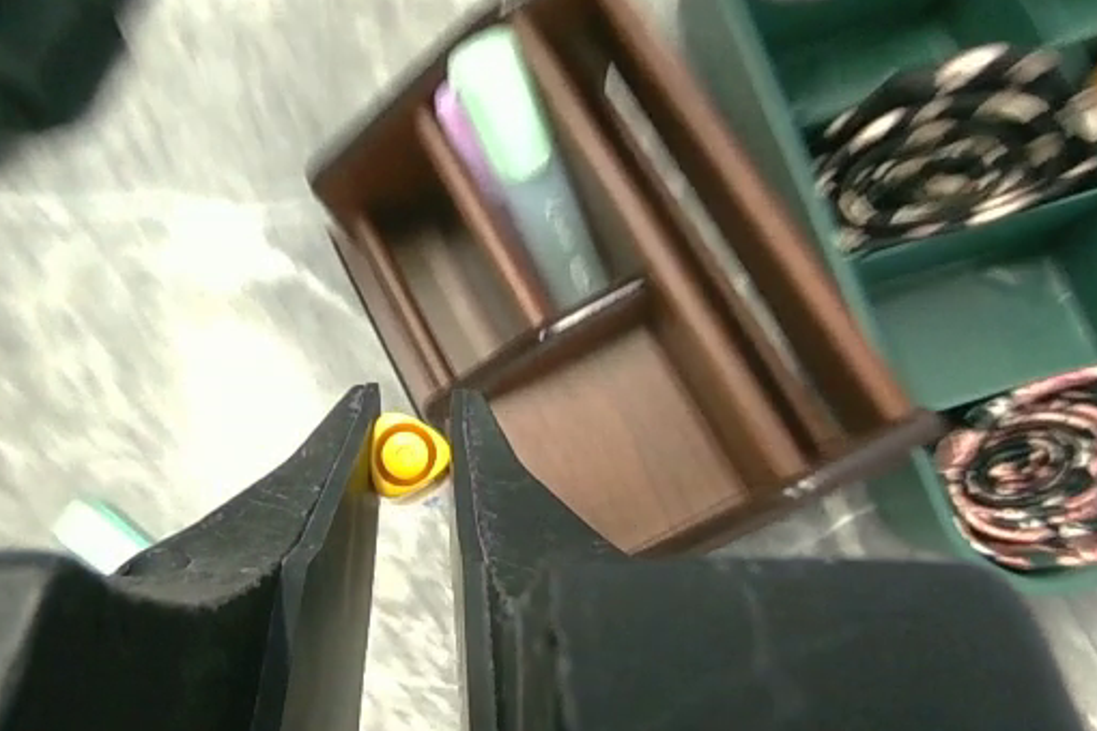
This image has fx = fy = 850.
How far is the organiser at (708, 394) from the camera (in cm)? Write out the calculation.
Real size: about 18.5 cm
Edges: (428, 53), (754, 526)
Apparent size = sqrt((754 - 428)^2 + (526 - 53)^2) = 574 px
Depth = focal length * real size / apparent size = 850 * 18.5 / 574 = 27.4 cm
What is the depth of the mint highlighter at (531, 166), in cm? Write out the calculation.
Real size: about 2.2 cm
Edges: (498, 180), (558, 156)
Apparent size = sqrt((558 - 498)^2 + (180 - 156)^2) = 65 px
Depth = focal length * real size / apparent size = 850 * 2.2 / 65 = 28.8 cm
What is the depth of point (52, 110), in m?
0.439
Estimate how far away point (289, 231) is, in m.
0.421
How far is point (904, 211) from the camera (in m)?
0.340
